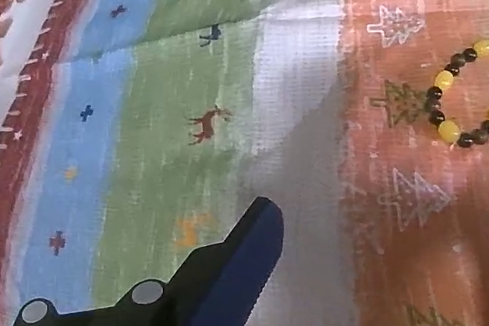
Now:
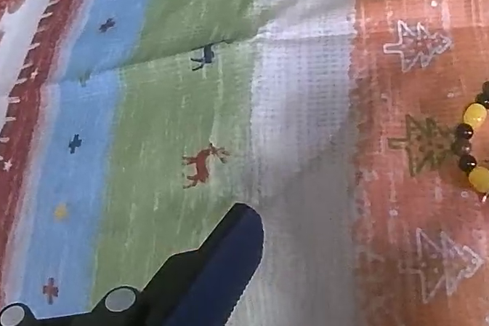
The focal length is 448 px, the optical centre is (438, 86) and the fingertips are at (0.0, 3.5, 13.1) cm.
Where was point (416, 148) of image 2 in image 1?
[394, 106]
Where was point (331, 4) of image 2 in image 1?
out of view
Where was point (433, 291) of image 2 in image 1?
[407, 221]
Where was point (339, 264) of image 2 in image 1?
[326, 199]
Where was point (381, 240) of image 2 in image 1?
[363, 178]
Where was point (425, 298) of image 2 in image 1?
[401, 227]
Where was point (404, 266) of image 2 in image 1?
[383, 199]
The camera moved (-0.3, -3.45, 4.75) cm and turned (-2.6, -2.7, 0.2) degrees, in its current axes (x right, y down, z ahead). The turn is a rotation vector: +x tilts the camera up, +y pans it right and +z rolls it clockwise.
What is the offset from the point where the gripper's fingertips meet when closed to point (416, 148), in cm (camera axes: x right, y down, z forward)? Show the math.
Match in image 1: (394, 106)
Lens distortion: small
With the camera's turn undone = (394, 106) rotated by (2.6, 2.7, -0.2) degrees = (415, 86)
Parallax in y = 86 − 148 = -62 px
Pixels from centre = 86 − 86 = 0 px
Depth = (focal length × move down − pixels from centre × move ahead) / parallax = (448 × (-3.45) − 0 × 4.75) / (-62) = (-1545.6 − 0) / (-62) = -1545.6 / (-62) = 24.9 cm
Right of the camera = (x − centre x) × depth / focal length = (416 − 438) × 24.9 / 448 = -1.2 cm
Down from the camera = (y − centre y) × depth / focal length = (148 − 86) × 24.9 / 448 = 3.4 cm
From the fingertips = (right, down, depth) − fingertips = (-1.2, 3.4, 24.9) − (0.0, 3.5, 13.1) = (-1.2, -0.1, 11.8) cm
If I closed now, would that point be between the fingertips? no
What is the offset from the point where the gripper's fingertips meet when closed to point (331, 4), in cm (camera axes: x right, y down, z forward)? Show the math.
Match in image 1: out of view, so can't triangulate
Depth by eye ≈ 30.0 cm
Right of the camera ≈ -7.4 cm
Down from the camera ≈ -5.7 cm
From the fingertips = (right, down, depth) − fingertips = (-7.4, -5.7, 30.0) − (0.0, 3.5, 13.1) = (-7.4, -9.2, 16.9) cm
If I closed now, would that point be between the fingertips? no
